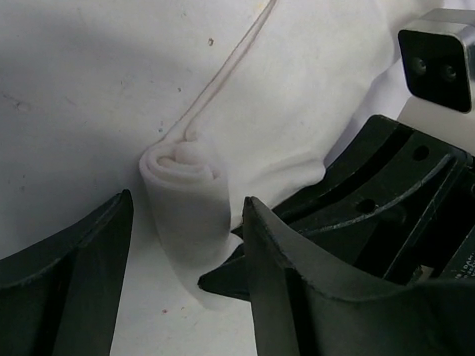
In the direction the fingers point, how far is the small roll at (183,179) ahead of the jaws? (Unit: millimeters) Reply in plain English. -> Along where the gripper points, the separation between its tips and the small roll at (183,179) is 5 mm.
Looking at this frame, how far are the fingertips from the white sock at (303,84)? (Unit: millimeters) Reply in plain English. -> Straight-line range from the fingertips to the white sock at (303,84): 93 mm.
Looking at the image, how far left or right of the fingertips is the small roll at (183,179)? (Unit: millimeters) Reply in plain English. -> The left/right gap between the gripper fingers and the small roll at (183,179) measures 1 mm to the left.
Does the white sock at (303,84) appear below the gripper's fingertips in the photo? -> No.
